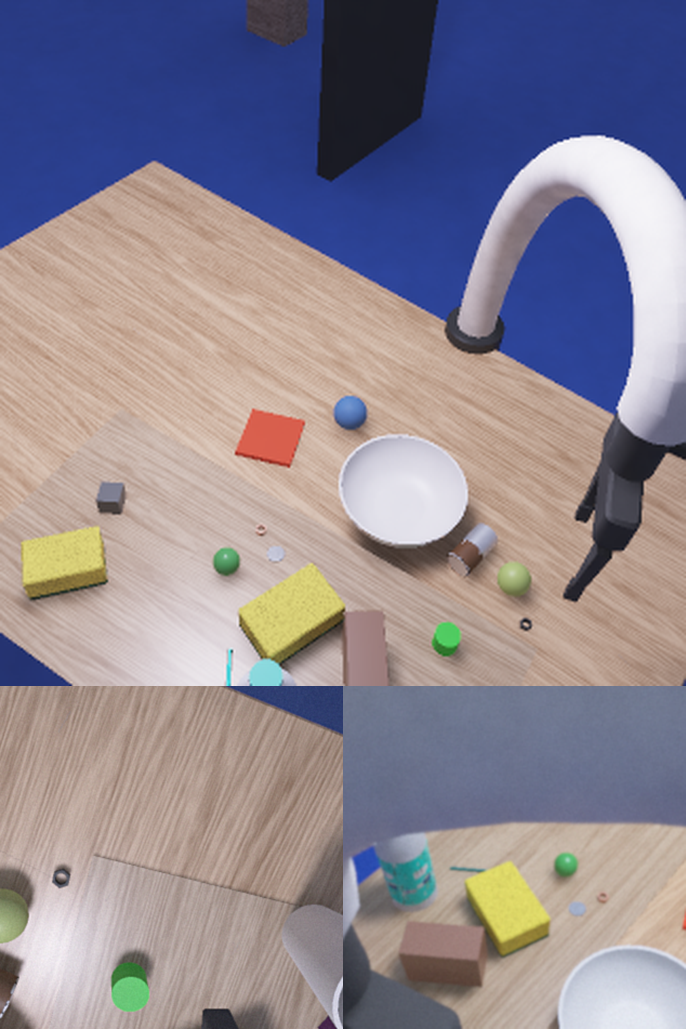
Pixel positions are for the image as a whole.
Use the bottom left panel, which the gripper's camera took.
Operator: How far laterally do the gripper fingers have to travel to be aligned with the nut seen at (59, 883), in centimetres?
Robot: 3 left
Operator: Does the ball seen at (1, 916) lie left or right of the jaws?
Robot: left
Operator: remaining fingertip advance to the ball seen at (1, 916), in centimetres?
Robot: 17
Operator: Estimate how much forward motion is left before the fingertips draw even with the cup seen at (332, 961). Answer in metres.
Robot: 0.12
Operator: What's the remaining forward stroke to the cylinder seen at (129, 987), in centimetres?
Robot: 19
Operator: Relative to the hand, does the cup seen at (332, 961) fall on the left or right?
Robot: right
